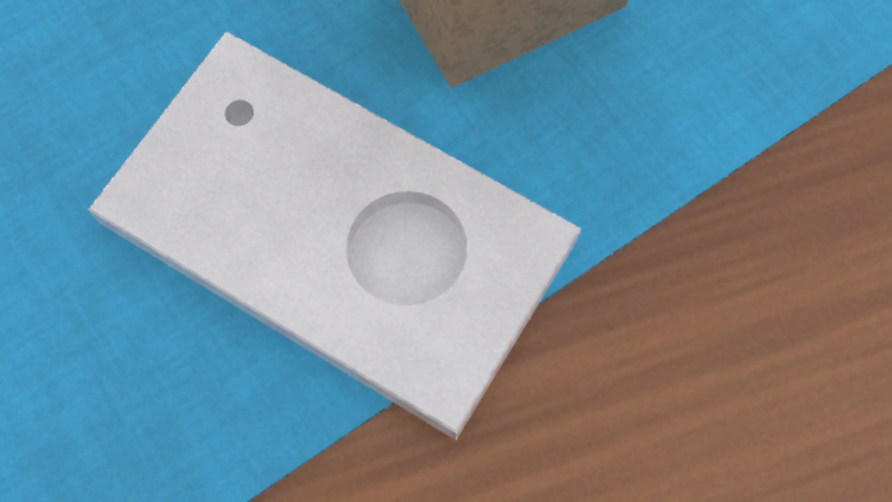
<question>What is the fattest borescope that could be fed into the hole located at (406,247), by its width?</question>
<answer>About 2.7 cm.</answer>
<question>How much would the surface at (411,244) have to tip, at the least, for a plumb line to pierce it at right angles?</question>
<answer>About 0 deg.</answer>
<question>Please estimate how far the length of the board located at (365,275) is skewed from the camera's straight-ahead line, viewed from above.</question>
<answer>About 58 deg.</answer>
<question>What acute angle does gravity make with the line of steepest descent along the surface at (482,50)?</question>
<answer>About 0 deg.</answer>
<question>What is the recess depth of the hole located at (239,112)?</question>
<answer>About 0.6 cm.</answer>
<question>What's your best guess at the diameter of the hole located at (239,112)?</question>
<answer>About 0.7 cm.</answer>
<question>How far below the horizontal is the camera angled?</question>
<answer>About 70 deg.</answer>
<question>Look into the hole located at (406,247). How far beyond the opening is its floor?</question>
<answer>About 0.7 cm.</answer>
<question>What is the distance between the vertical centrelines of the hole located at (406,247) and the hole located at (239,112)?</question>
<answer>About 5.2 cm.</answer>
